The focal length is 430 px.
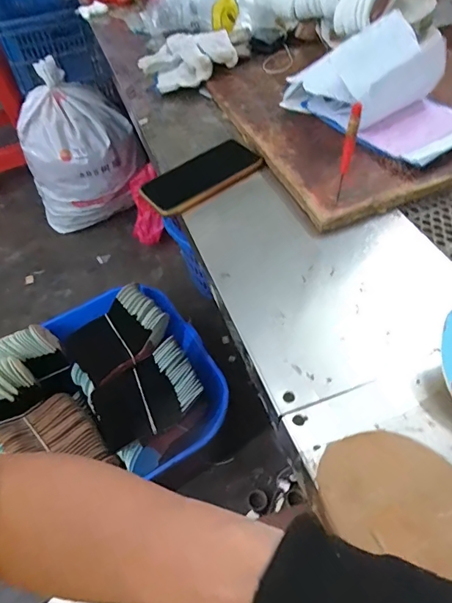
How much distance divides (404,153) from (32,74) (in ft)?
4.941

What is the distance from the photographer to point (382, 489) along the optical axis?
1.058 feet

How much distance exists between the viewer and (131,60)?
0.945 m

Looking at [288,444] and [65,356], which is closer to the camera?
[288,444]

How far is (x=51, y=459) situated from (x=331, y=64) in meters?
0.537

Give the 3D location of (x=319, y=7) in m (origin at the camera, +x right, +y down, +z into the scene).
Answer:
(0.142, -0.449, 0.664)

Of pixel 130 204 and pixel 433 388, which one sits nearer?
pixel 433 388

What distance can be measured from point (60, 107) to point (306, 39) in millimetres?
884

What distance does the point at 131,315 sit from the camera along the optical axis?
3.479ft

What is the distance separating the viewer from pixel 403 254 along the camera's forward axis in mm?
476

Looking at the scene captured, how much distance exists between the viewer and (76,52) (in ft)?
4.814

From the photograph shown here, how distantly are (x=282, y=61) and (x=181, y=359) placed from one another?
0.617 m

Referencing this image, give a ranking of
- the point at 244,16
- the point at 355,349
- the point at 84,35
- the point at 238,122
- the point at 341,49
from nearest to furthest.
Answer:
the point at 355,349
the point at 341,49
the point at 238,122
the point at 244,16
the point at 84,35

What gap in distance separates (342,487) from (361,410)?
0.067 m

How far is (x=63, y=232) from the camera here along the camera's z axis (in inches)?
64.12

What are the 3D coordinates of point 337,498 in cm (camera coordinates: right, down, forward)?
(8.3, 14.6, 32.3)

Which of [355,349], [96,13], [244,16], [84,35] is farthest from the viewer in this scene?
[84,35]

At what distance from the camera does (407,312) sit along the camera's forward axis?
1.389ft

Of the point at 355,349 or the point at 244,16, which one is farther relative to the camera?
the point at 244,16

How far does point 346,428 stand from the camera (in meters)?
0.356

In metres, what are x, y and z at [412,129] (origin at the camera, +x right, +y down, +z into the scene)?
(0.238, -0.218, 0.553)

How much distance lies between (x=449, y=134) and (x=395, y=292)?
0.237m

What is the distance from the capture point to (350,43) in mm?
540
